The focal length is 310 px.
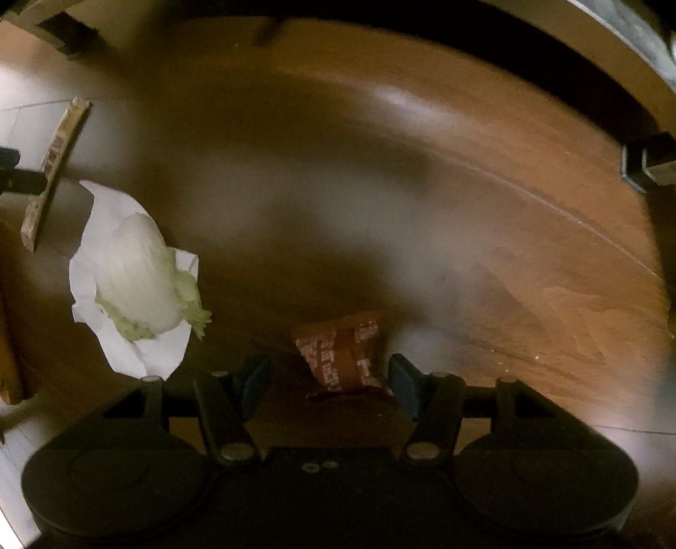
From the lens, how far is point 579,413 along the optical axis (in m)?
0.18

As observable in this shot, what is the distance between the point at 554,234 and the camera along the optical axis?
0.17 metres

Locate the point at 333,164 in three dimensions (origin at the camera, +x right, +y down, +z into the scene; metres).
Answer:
(0.001, -0.075, 0.180)

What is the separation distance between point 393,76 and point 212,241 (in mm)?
162

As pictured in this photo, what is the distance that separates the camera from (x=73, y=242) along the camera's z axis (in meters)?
0.20

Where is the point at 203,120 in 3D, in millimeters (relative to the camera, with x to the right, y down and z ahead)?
(-88, -116, 182)

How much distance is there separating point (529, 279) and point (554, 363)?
0.07 meters

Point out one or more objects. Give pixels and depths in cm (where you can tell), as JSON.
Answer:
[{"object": "wooden floor", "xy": [464, 190], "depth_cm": 17.6}, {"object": "crumpled red-brown wrapper", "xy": [342, 352]}]

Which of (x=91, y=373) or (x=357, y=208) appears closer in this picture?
(x=357, y=208)

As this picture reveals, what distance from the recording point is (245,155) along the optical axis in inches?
7.21

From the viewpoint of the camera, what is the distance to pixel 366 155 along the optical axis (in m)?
0.18

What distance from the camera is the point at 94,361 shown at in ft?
0.68

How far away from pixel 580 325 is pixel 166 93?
0.36 m

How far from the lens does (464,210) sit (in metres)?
0.18

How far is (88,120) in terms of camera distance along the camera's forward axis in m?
0.19

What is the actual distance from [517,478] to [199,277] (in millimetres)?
197

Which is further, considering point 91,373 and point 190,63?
point 91,373
